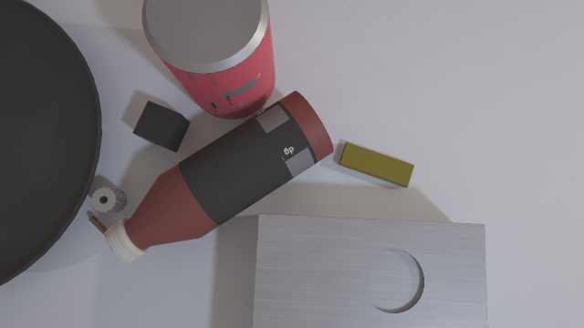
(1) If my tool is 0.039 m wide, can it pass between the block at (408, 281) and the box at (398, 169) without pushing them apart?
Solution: No.
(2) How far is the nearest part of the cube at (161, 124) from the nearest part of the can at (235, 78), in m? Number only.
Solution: 0.015
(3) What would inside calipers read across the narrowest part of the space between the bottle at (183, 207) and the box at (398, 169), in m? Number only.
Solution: 0.014
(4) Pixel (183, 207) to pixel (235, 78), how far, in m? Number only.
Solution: 0.093
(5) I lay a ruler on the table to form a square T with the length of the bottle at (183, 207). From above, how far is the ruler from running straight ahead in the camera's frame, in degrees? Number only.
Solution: 33
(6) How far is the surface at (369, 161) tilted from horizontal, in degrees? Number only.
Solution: 0
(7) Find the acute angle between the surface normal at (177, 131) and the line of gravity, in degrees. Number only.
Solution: 89
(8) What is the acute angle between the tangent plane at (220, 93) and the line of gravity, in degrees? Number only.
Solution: 0
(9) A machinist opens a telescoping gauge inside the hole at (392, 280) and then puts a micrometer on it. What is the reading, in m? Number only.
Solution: 0.043
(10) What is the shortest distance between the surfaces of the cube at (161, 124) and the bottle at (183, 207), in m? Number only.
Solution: 0.017
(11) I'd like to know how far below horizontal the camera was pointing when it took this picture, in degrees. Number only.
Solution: 82
